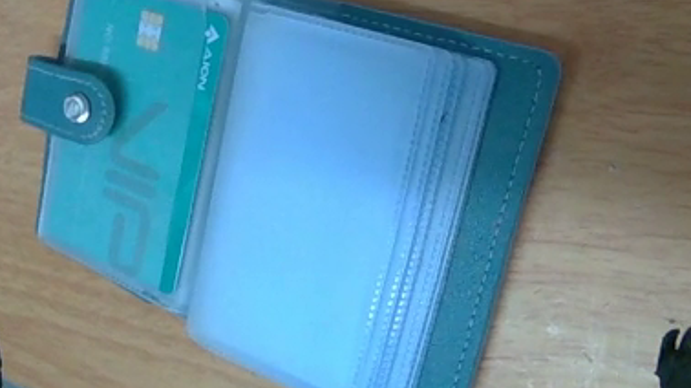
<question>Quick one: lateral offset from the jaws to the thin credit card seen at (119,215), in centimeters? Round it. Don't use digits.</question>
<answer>Six centimetres left.</answer>
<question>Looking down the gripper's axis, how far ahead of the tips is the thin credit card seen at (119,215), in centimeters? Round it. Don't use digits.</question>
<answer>Eleven centimetres.</answer>
